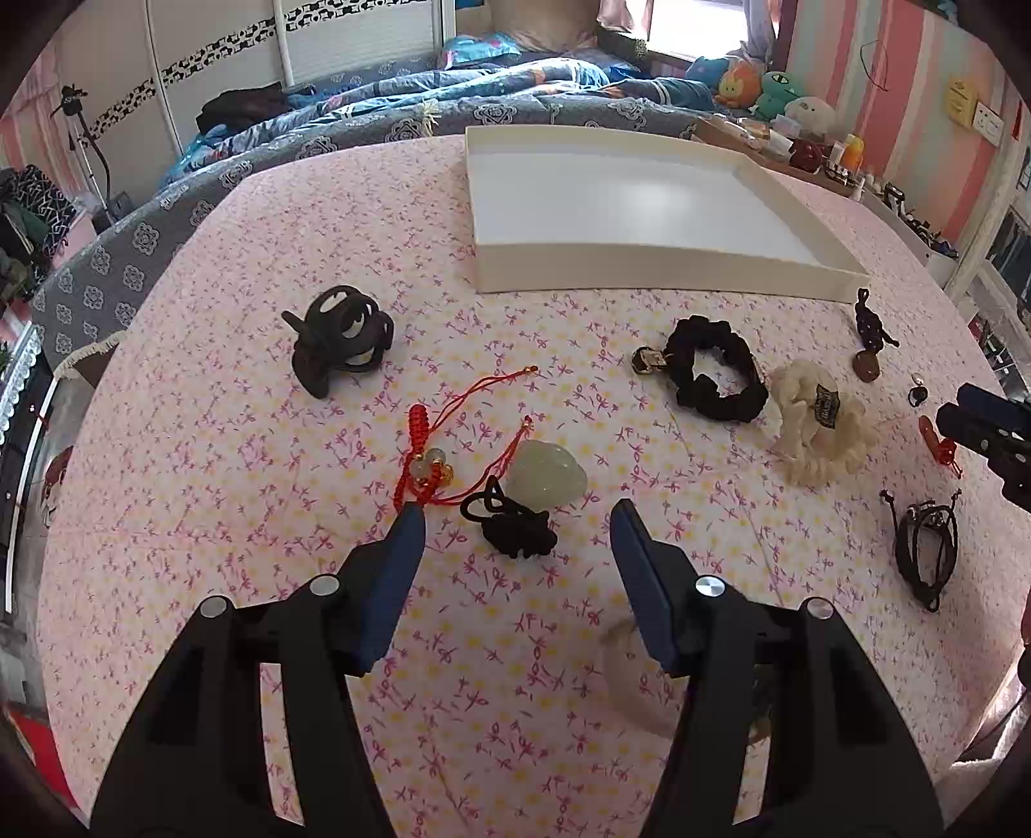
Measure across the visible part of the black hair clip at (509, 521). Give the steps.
Real size ≈ 1.9 cm
Endpoints: (493, 546), (521, 504)
Size in the image = √((521 - 493)² + (546 - 504)²) = 50 px
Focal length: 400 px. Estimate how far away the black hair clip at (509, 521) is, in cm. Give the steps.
Distance = focal length · real size / size in the image = 400 · 1.9 / 50 = 15.2 cm
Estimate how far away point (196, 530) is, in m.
0.14
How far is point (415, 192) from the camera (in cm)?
30.3
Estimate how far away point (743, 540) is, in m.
0.15
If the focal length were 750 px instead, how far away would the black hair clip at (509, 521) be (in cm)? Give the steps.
Distance = focal length · real size / size in the image = 750 · 1.9 / 50 = 28.5 cm
